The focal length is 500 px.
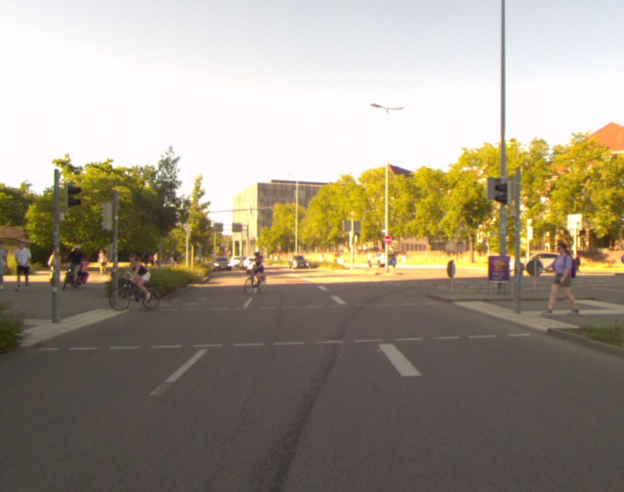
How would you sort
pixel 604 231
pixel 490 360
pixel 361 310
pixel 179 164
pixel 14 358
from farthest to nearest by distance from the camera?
1. pixel 604 231
2. pixel 179 164
3. pixel 361 310
4. pixel 14 358
5. pixel 490 360

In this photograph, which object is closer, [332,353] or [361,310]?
[332,353]

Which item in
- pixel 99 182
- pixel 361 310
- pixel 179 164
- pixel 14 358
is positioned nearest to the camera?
pixel 14 358

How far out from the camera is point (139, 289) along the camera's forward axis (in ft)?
47.6

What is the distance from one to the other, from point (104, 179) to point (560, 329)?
37504 millimetres

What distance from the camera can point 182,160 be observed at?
2229 cm

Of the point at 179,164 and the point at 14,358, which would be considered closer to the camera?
the point at 14,358

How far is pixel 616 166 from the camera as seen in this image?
6660cm

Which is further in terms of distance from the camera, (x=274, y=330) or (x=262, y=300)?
(x=262, y=300)

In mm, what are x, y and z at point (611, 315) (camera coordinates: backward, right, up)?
(-12403, 7396, -1731)

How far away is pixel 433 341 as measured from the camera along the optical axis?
9.29 meters

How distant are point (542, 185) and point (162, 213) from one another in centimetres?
6257

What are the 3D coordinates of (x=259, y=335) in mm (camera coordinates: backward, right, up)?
(-10430, -1091, -1856)

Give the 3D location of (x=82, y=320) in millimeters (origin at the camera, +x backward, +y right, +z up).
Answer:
(-12666, -5793, -1900)

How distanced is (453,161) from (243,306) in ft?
226

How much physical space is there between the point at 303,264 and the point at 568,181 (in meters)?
38.3

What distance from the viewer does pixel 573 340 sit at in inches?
339

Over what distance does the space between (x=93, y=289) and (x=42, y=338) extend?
11879mm

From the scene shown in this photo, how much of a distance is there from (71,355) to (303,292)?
43.2 feet

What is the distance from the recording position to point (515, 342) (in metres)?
9.09

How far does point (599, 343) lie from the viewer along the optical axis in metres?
7.94

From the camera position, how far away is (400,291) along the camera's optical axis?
2071cm

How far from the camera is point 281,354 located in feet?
27.6
